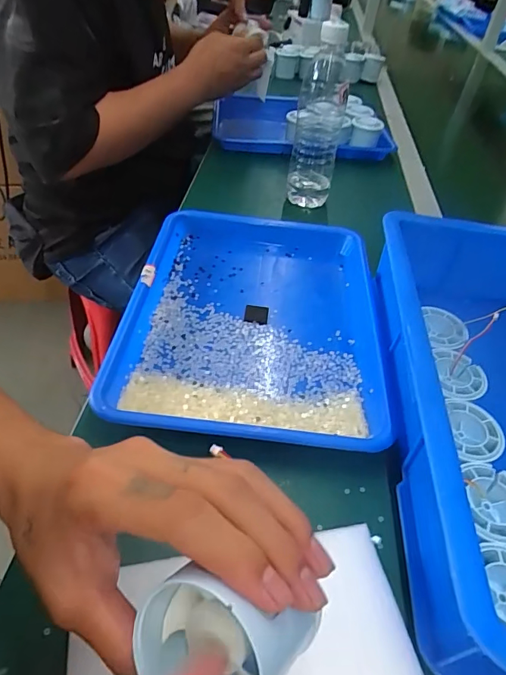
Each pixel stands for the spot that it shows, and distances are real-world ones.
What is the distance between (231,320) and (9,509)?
0.29m

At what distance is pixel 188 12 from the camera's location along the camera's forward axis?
1530 mm

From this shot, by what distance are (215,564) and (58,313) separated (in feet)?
4.76

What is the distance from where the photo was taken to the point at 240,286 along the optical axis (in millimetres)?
515

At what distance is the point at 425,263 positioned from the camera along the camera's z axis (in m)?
0.50

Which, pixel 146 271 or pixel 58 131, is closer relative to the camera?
pixel 146 271

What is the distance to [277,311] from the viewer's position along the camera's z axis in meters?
0.49

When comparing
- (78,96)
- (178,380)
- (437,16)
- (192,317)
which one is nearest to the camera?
(178,380)

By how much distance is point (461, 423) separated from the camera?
338 mm

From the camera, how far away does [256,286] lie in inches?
20.37

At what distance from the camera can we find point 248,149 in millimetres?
768

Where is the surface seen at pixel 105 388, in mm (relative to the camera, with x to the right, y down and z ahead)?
(-126, 44, 381)

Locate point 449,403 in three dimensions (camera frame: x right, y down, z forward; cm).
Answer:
(15.1, 5.0, 34.4)

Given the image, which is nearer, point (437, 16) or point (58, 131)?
point (58, 131)

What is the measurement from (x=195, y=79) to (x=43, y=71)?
0.19 meters

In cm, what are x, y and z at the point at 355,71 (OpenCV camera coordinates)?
(22.9, -59.9, 100.8)

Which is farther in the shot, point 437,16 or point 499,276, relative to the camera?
point 437,16

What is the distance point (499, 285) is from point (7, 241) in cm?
130.9

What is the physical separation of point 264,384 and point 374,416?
10.1 cm

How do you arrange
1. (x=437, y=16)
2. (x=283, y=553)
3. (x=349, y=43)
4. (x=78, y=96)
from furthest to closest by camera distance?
(x=437, y=16)
(x=349, y=43)
(x=78, y=96)
(x=283, y=553)

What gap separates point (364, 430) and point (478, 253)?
24.8cm

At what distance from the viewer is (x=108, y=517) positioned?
0.17m

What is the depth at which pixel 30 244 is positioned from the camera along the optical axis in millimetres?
849
